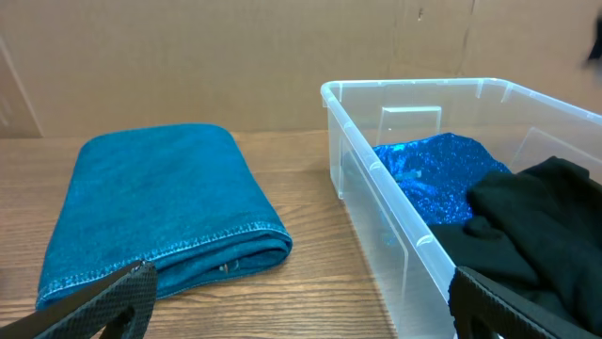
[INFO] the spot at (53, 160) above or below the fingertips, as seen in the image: above
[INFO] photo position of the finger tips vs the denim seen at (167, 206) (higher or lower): lower
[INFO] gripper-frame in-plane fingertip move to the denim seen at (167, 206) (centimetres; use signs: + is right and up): (-13.6, -9.6)
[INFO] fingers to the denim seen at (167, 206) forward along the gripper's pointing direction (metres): 0.189
